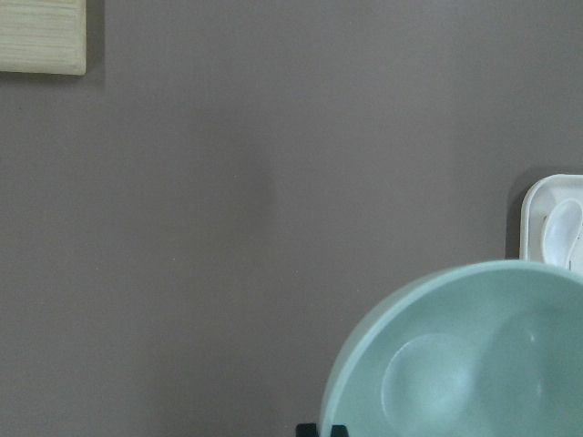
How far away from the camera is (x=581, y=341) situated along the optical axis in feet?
0.623

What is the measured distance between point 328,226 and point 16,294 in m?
0.237

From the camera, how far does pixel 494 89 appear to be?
0.369 metres

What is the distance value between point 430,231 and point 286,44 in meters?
0.195

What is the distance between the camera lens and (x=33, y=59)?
11.31 inches

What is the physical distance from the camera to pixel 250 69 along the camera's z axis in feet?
1.079

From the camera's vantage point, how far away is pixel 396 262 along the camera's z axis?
0.359 meters

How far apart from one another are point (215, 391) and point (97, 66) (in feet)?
0.857

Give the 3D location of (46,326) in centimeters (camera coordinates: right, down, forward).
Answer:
(-17.9, 7.7, 30.9)

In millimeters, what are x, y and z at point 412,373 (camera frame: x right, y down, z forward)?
(58, 74, 205)

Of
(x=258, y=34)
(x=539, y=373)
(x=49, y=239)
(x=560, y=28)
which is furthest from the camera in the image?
(x=560, y=28)

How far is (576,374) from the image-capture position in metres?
0.193

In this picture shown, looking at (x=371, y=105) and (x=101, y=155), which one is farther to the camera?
(x=371, y=105)

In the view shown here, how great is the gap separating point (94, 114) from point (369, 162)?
214 mm

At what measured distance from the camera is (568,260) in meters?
0.387

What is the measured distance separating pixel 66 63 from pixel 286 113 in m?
0.159

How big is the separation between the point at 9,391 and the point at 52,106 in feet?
0.686

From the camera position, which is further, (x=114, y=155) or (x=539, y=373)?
(x=114, y=155)

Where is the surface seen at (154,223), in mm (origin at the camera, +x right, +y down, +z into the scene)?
(-104, 2, 320)

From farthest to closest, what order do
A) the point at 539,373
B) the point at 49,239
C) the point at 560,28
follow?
the point at 560,28 → the point at 49,239 → the point at 539,373

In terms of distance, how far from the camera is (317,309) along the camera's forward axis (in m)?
0.347

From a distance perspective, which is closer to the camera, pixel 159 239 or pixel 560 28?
pixel 159 239

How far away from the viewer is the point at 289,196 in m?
0.339
